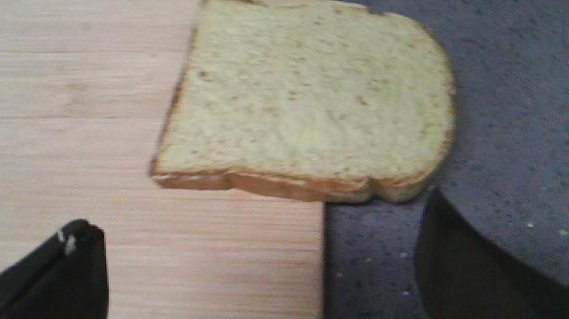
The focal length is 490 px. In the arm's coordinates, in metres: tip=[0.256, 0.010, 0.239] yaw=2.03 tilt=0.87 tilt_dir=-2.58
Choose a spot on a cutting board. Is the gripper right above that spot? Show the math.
Cutting board: at (60, 49)
Going straight down, the gripper lands at: (293, 315)
Offset right in the image: about -0.132 m
Offset up in the image: about 0.155 m
Image right, in the arm's axes = (cos(yaw), sin(yaw)) = (cos(2.03), sin(2.03)) = (-0.443, 0.896)
Image up, in the arm's axes = (-sin(yaw), cos(yaw)) = (-0.896, -0.443)
Move = offset right * image right + offset up * image up = -0.132 * (-0.443, 0.896) + 0.155 * (-0.896, -0.443) = (-0.080, -0.187) m
New position = tip + move = (0.256, 0.010) + (-0.080, -0.187) = (0.176, -0.177) m
Distance to move = sqrt((-0.080)^2 + (-0.187)^2) = 0.203 m
Lined up (within 0.02 m)? 0.203 >= 0.02, so no
